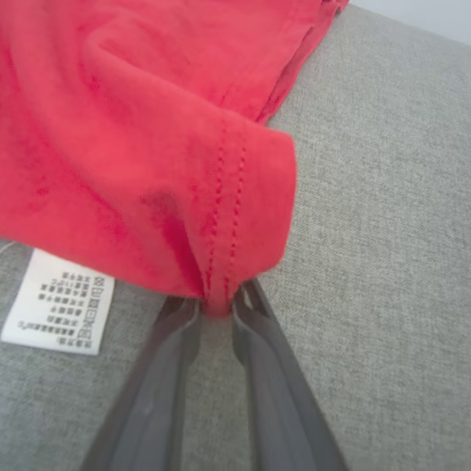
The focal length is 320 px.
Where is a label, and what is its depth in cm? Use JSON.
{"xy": [58, 303], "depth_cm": 9.3}
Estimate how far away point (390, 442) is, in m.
0.096
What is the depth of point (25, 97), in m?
0.105
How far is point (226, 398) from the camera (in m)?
0.092
